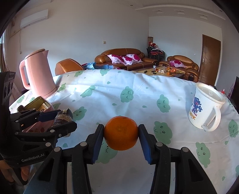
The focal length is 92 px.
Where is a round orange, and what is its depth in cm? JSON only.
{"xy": [121, 132], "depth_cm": 10.1}
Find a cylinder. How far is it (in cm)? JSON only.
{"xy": [63, 118], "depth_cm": 13.7}
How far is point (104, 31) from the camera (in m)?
2.185
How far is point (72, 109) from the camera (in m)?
0.252
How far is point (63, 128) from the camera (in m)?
0.113
